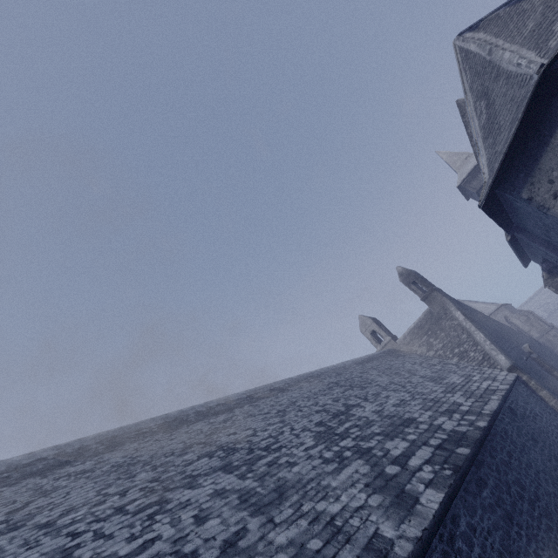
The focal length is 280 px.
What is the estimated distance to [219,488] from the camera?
5816mm

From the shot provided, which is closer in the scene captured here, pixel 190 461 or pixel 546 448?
pixel 190 461

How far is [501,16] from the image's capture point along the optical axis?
26.6ft

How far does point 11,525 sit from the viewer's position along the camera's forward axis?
5129 millimetres

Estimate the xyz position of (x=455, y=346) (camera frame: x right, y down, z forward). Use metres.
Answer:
(11.25, 4.31, 17.78)

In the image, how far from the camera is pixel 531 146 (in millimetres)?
7395

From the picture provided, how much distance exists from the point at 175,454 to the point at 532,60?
1326 centimetres

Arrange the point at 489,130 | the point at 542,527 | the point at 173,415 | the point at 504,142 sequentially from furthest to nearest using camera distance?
the point at 173,415, the point at 489,130, the point at 504,142, the point at 542,527

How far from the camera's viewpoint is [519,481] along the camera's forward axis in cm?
678

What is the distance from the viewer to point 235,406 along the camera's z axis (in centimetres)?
1165

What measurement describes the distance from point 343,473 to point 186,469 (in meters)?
3.76

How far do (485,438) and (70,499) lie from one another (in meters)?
9.88

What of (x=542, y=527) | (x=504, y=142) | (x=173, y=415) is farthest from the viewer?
(x=173, y=415)

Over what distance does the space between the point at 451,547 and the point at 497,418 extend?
6.30 m

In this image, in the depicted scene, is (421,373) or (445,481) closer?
(445,481)

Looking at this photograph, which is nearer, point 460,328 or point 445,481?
point 445,481

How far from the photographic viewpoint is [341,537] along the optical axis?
4.23 m

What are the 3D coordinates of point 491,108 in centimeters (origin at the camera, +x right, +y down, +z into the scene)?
(629, -505, 827)

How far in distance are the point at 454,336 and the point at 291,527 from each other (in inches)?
702

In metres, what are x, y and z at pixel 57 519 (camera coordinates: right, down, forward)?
(-4.12, 4.48, 5.21)

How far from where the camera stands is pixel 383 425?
8.19m

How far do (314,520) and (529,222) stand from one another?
12.6 meters

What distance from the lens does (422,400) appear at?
1023 cm
